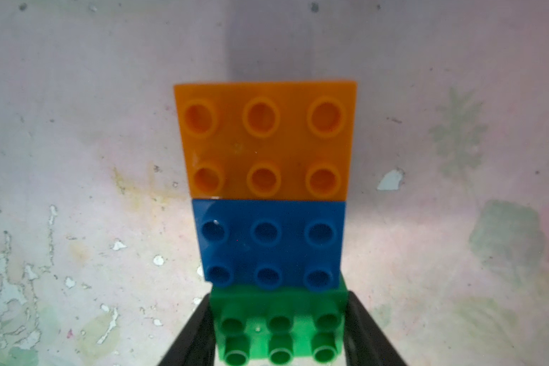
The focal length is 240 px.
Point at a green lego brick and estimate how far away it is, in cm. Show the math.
Pixel: (285, 323)
Edge pixels: (215, 329), (343, 318)
Apparent size = √((343 - 215)² + (329 - 318)²) = 128 px
Physical size ≈ 4.3 cm
Distance from the camera = focal length × physical size / apparent size = 240 × 4.3 / 128 = 8.1 cm
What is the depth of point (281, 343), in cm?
8.2
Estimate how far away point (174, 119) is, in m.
0.11
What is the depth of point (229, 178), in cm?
6.6
